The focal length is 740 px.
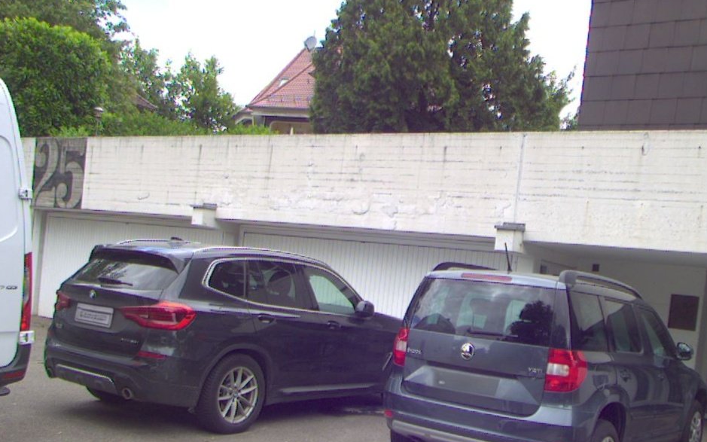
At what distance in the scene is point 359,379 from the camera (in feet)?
26.5

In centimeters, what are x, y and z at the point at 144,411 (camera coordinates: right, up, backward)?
(-204, -179, -727)

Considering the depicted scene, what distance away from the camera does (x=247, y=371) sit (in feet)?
22.1

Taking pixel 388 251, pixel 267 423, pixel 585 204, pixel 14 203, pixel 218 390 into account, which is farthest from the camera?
pixel 388 251

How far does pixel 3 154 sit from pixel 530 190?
5.95m

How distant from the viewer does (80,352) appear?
6422mm

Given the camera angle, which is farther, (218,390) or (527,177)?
(527,177)

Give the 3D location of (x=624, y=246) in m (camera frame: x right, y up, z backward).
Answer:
(3.16, -0.28, -8.51)

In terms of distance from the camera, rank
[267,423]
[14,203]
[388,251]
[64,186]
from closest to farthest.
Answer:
[14,203] < [267,423] < [388,251] < [64,186]

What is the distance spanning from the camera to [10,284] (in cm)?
554

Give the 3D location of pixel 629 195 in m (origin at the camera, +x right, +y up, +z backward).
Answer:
(3.21, 0.29, -8.52)

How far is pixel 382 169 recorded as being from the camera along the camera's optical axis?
10594 mm

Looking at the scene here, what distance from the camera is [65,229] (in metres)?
15.6

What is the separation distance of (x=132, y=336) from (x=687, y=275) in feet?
24.9

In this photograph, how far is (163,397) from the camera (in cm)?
608

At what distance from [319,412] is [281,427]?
117 centimetres

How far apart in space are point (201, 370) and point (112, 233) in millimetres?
9228

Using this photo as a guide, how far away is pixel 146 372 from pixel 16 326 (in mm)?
1042

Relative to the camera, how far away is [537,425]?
4.78 metres

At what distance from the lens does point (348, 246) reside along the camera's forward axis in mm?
11518

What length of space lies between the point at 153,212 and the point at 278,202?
2.85 meters

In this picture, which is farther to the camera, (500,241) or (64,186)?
(64,186)

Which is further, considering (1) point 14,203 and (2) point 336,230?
(2) point 336,230
